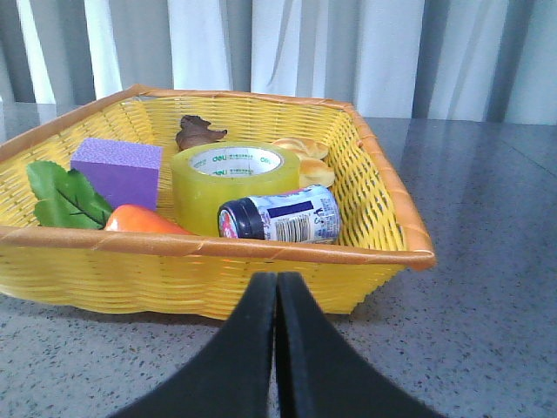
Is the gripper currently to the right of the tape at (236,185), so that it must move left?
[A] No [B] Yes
B
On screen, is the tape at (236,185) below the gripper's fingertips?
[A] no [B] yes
A
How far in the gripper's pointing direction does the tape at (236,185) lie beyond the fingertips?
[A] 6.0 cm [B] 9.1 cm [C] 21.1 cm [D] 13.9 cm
C
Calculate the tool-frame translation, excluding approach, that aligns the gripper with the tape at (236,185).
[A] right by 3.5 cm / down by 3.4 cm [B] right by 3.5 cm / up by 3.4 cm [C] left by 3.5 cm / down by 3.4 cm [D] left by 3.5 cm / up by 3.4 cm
C
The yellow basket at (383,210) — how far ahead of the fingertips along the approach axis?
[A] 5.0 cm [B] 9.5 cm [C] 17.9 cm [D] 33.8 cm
C
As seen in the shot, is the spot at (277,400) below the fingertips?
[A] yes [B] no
A
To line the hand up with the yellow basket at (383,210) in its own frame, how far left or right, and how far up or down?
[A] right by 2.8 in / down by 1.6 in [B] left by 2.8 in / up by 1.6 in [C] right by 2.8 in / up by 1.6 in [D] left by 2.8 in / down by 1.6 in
A
